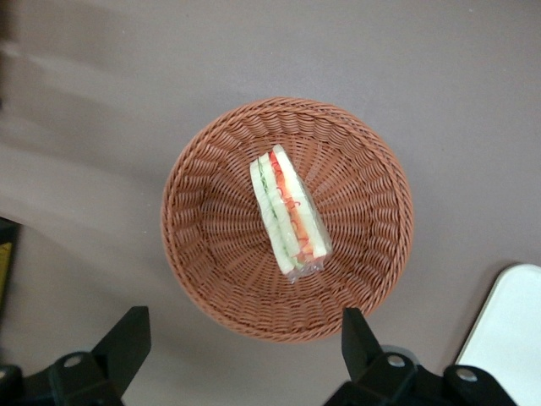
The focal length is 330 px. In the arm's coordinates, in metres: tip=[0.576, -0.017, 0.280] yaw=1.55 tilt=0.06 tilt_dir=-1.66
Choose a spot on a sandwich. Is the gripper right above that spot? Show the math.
Sandwich: pixel (290, 211)
Going straight down, the gripper lands at: (270, 232)
Error right in the picture ≈ 0.020 m
Error up in the picture ≈ 0.019 m
Picture right, in the arm's axes = (cos(yaw), sin(yaw)) = (cos(1.55), sin(1.55)) = (0.021, 1.000)
Picture up, in the arm's axes = (-sin(yaw), cos(yaw)) = (-1.000, 0.021)
Move = error right × picture right + error up × picture up = 0.020 × (0.021, 1.000) + 0.019 × (-1.000, 0.021) = (-0.019, 0.020) m
Target = tip + move = (0.576, -0.017) + (-0.019, 0.020) = (0.557, 0.003) m
Distance to move = √((-0.019)² + 0.020²) = 0.028 m
Lined up (within 0.02 m)? 0.028 ≥ 0.02, so no
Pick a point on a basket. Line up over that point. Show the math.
Basket: pixel (195, 254)
Going straight down, the gripper lands at: (270, 232)
Error right in the picture ≈ -0.102 m
Error up in the picture ≈ -0.048 m
Picture right, in the arm's axes = (cos(yaw), sin(yaw)) = (cos(1.55), sin(1.55)) = (0.021, 1.000)
Picture up, in the arm's axes = (-sin(yaw), cos(yaw)) = (-1.000, 0.021)
Move = error right × picture right + error up × picture up = -0.102 × (0.021, 1.000) + (-0.048) × (-1.000, 0.021) = (0.046, -0.103) m
Target = tip + move = (0.576, -0.017) + (0.046, -0.103) = (0.622, -0.120) m
Distance to move = √(0.046² + (-0.103)²) = 0.113 m
Lined up to begin with (within 0.02 m)? 0.113 ≥ 0.02, so no
